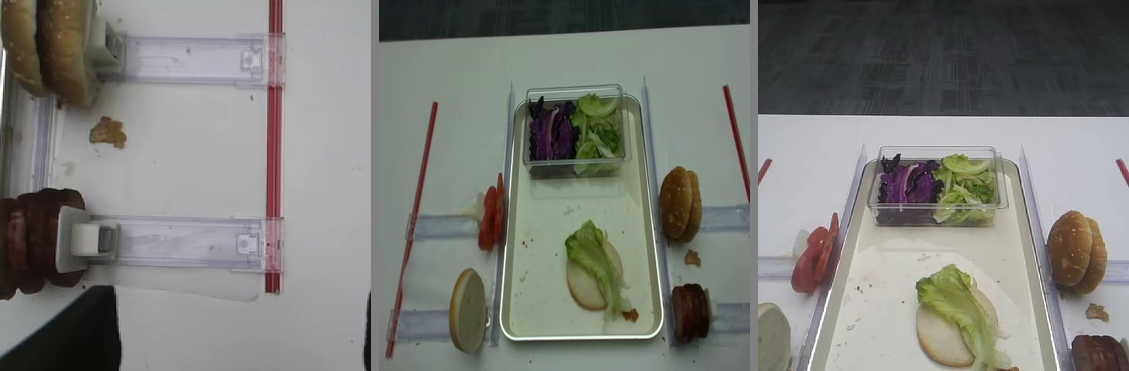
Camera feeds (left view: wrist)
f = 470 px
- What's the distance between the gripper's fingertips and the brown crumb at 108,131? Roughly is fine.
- 10 in
